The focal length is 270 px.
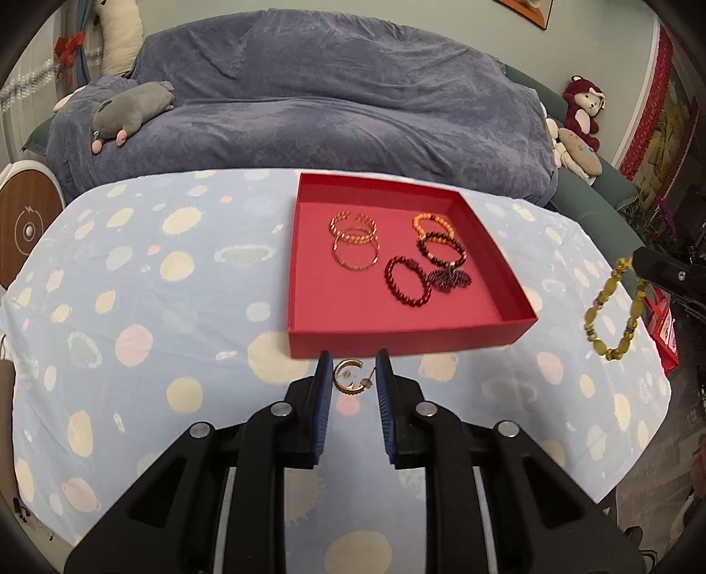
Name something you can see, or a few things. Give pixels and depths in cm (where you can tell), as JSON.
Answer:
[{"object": "deep red bead bracelet", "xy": [408, 281]}, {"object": "small gold hoop earring", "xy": [349, 376]}, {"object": "orange bead bracelet", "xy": [430, 225]}, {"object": "yellow bead bracelet", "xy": [613, 309]}, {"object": "red tray", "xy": [397, 342], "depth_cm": 21.9}, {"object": "counter", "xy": [133, 309], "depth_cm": 21.9}]

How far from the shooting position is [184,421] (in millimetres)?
168

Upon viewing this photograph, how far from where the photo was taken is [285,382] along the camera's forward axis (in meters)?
0.21

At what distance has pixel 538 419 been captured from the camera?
0.21 meters

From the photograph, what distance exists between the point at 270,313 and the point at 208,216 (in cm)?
19.0

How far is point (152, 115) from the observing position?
0.70 meters

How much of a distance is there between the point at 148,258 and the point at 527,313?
0.45 m

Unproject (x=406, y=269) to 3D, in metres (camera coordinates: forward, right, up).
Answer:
(0.317, 0.063, 0.021)

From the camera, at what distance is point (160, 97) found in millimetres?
716

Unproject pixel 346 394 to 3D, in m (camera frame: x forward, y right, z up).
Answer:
(0.212, -0.005, -0.089)

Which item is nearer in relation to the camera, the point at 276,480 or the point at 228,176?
the point at 276,480

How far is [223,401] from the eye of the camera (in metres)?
0.19

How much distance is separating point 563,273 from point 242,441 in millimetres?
526

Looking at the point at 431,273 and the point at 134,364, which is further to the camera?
the point at 431,273

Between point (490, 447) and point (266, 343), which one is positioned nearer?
point (490, 447)

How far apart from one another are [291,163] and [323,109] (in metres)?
0.28

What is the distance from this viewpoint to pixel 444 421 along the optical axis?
2.80 inches

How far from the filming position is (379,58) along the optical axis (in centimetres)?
92.0
